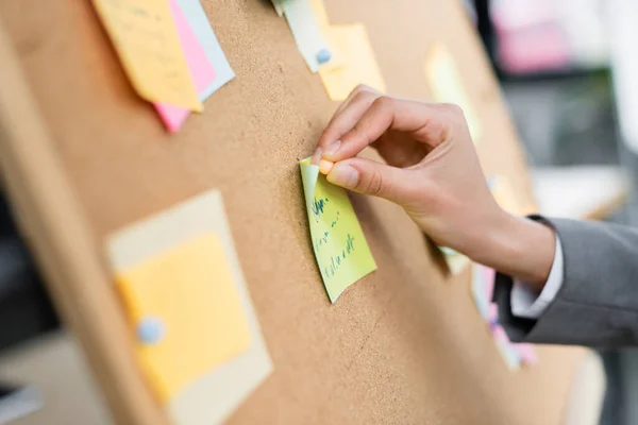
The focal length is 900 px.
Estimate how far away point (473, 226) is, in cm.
62.2
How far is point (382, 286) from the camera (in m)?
0.579
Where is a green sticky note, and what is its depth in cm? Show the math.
Position in the image: (334, 233)
Edge pixels: (309, 158), (351, 284)
Size in pixels = √((351 − 309)² + (284 − 158)²) = 133 px
Real size ≈ 7.9 cm
Distance from the camera = focal length × real size / size in pixels = 900 × 7.9 / 133 = 53.5 cm
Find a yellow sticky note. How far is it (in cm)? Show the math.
Position in the image: (186, 311)
Edge pixels: (186, 241), (186, 386)
Size in pixels = 386 − 241 = 145 px
Real size ≈ 6.8 cm
Distance from the camera = focal length × real size / size in pixels = 900 × 6.8 / 145 = 42.2 cm
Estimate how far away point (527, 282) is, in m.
0.686
